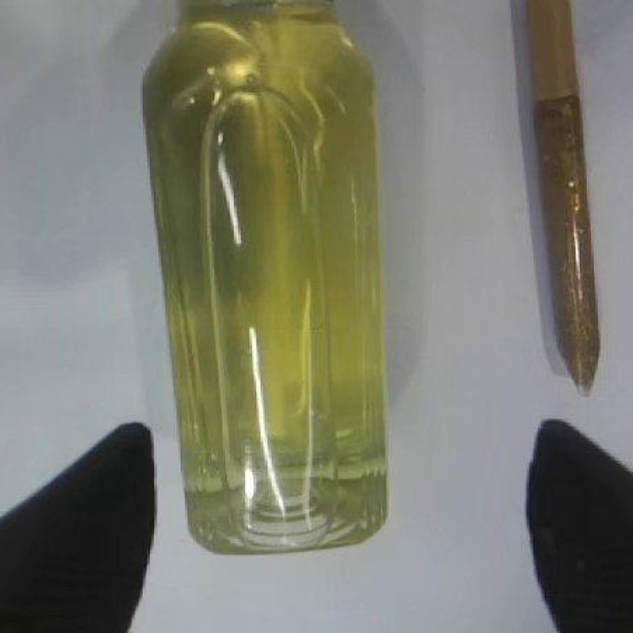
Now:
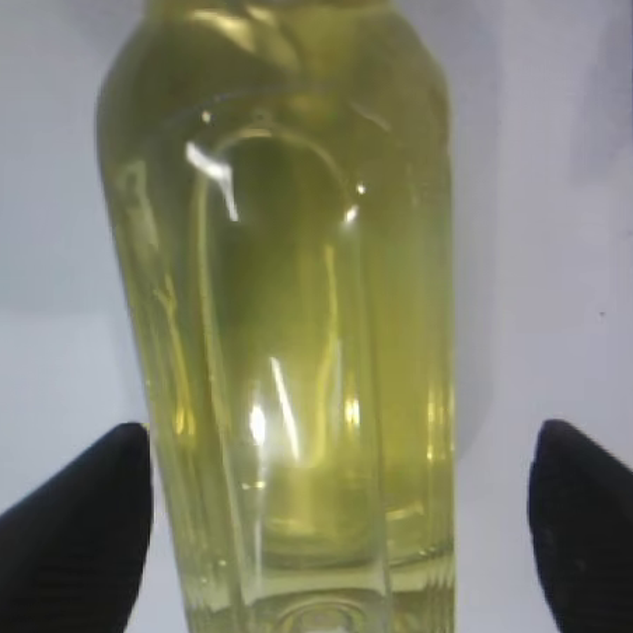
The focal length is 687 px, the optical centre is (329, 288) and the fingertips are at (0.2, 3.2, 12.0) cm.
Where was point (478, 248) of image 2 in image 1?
[410, 217]
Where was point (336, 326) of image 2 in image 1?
[299, 257]
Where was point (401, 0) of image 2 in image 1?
[346, 25]
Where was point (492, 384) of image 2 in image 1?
[425, 331]
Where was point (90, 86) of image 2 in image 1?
[129, 79]
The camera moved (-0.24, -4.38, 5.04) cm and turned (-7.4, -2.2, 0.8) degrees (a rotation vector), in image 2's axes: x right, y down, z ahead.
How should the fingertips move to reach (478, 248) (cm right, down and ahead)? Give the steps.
Same point in image 1: (410, 217)
Lens distortion: small
Without the rotation = (410, 217) rotated by (7.4, 2.2, -0.8) degrees = (437, 124)
Shift in y = 124 - 248 = -124 px
Pixels from centre = 124 - 288 = -164 px
Depth = (focal length * move down - pixels from centre * move ahead) / shift = (687 * (-4.38) - (-164) * 5.04) / (-124) = (-3009.06 - (-826.56)) / (-124) = -2182.5 / (-124) = 17.6 cm
Right of the camera = (x - centre x) * depth / focal length = (478 - 329) * 17.6 / 687 = 3.8 cm
Down from the camera = (y - centre y) * depth / focal length = (248 - 288) * 17.6 / 687 = -1.0 cm
From the fingertips = (right, down, depth) - fingertips = (3.8, -1.0, 17.6) - (0.2, 3.2, 12.0) = (3.6, -4.2, 5.6) cm
If I closed now, would that point be between the fingertips? no
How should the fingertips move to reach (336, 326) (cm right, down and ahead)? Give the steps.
Same point in image 1: (299, 257)
Lens distortion: small
Without the rotation = (299, 257) rotated by (7.4, 2.2, -0.8) degrees = (324, 167)
Shift in y = 167 - 326 = -159 px
Pixels from centre = 167 - 288 = -121 px
Depth = (focal length * move down - pixels from centre * move ahead) / shift = (687 * (-4.38) - (-121) * 5.04) / (-159) = (-3009.06 - (-609.84)) / (-159) = -2399.22 / (-159) = 15.1 cm
Right of the camera = (x - centre x) * depth / focal length = (336 - 329) * 15.1 / 687 = 0.2 cm
Down from the camera = (y - centre y) * depth / focal length = (326 - 288) * 15.1 / 687 = 0.8 cm
From the fingertips = (right, down, depth) - fingertips = (0.2, 0.8, 15.1) - (0.2, 3.2, 12.0) = (0.0, -2.4, 3.1) cm
If I closed now, would that point be between the fingertips? no
